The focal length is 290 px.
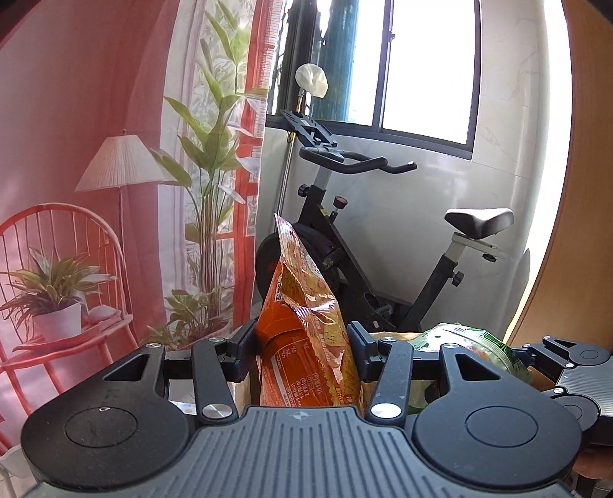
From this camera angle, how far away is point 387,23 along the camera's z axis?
3.504 feet

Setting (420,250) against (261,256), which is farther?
(261,256)

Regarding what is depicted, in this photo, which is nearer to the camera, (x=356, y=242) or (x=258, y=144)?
(x=258, y=144)

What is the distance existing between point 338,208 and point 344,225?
0.32 meters

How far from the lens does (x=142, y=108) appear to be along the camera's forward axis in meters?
0.52

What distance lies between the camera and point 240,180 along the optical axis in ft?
2.86

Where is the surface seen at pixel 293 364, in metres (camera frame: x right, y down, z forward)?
(-0.003, 0.043, 0.112)

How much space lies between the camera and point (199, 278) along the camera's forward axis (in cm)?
86.1

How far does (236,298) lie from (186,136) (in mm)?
597

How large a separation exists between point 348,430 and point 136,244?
728 mm

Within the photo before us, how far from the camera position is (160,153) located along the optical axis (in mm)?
612

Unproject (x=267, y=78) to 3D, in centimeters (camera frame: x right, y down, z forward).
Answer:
(-10.7, -58.0, 78.2)

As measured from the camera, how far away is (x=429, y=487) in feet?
0.12

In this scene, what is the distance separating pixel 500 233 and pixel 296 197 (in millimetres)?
1008

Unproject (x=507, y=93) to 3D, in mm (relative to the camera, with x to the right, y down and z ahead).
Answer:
(822, -662, 771)

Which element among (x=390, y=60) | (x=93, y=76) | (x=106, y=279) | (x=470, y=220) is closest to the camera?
(x=93, y=76)

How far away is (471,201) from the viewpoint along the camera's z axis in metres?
0.99

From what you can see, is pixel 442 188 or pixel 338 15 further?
pixel 338 15

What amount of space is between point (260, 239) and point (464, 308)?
3.374 feet

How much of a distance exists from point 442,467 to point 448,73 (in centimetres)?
147.0

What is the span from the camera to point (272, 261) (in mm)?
1312

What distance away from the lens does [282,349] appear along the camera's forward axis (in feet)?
0.39

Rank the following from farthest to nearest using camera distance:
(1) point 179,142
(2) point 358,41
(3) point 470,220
1. (2) point 358,41
2. (3) point 470,220
3. (1) point 179,142
